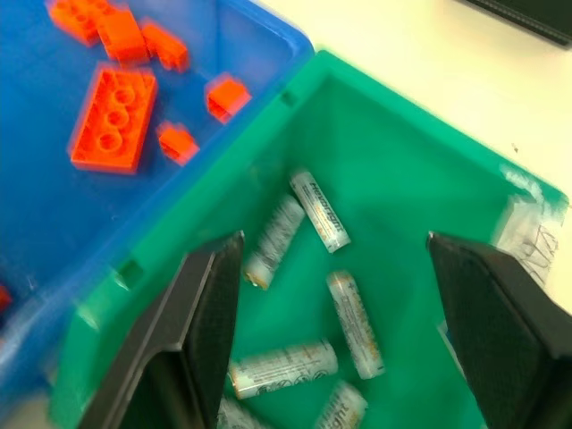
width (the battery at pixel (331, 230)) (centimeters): 1.4
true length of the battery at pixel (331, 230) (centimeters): 4.9
